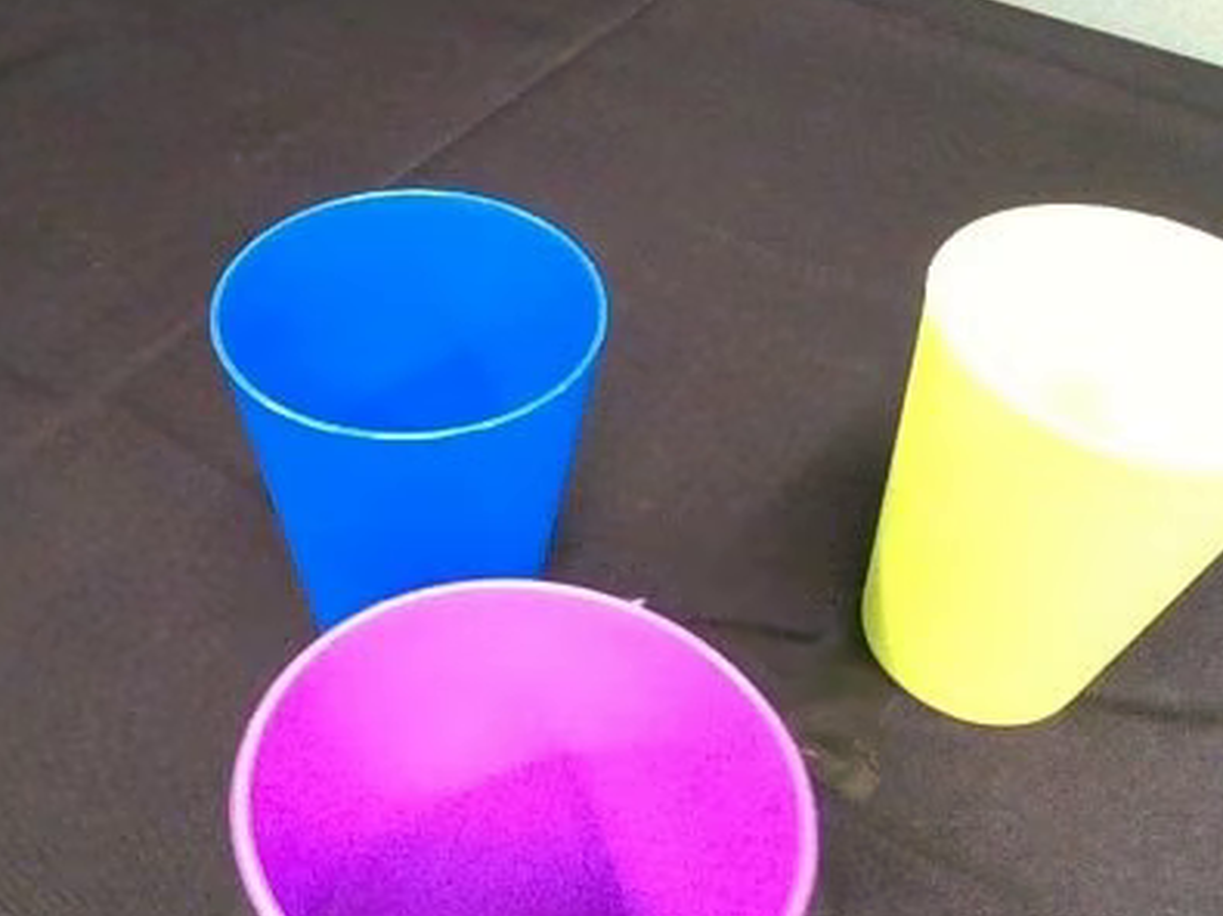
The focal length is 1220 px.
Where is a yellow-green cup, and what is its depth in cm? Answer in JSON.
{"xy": [1125, 379], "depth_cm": 21.5}
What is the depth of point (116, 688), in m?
0.245
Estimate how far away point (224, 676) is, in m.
0.247
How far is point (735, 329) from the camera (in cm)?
31.8
